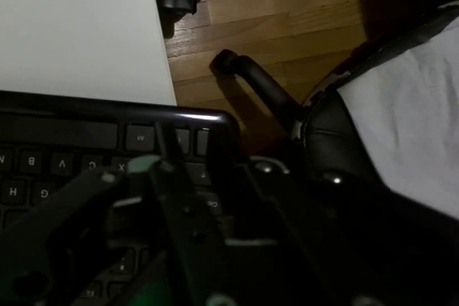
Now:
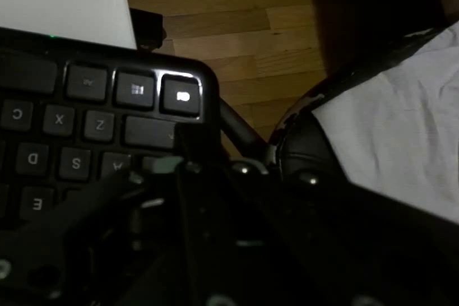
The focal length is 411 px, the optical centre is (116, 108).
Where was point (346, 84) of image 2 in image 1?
[373, 61]
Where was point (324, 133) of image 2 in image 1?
[347, 110]
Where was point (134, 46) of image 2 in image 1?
[173, 99]
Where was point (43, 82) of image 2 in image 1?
[108, 140]
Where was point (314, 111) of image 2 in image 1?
[339, 89]
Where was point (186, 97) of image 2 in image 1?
hidden
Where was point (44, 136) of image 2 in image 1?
hidden
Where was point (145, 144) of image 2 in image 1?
hidden
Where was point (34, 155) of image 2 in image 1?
hidden
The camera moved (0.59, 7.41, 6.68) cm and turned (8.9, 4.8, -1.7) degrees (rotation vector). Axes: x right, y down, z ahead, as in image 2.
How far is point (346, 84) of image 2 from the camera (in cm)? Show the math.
In image 1: (373, 61)
Lens distortion: small
Corrected for the turn = (373, 61) rotated by (-8.9, -4.8, 1.7) degrees = (327, 133)
Disparity in y = 133 - 84 = 49 px
Pixels from centre = 133 - 108 = 25 px
Depth = (focal length * move down - pixels from centre * move ahead) / disparity = (411 * 7.41 - 25 * 6.68) / 49 = (3045.51 - 167) / 49 = 2878.51 / 49 = 58.7 cm
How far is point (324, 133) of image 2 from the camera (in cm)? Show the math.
In image 1: (347, 110)
Lens distortion: small
Corrected for the turn = (347, 110) rotated by (-8.9, -4.8, 1.7) degrees = (305, 179)
Disparity in y = 179 - 133 = 46 px
Pixels from centre = 179 - 108 = 71 px
Depth = (focal length * move down - pixels from centre * move ahead) / disparity = (411 * 7.41 - 71 * 6.68) / 46 = (3045.51 - 474.28) / 46 = 2571.23 / 46 = 55.9 cm
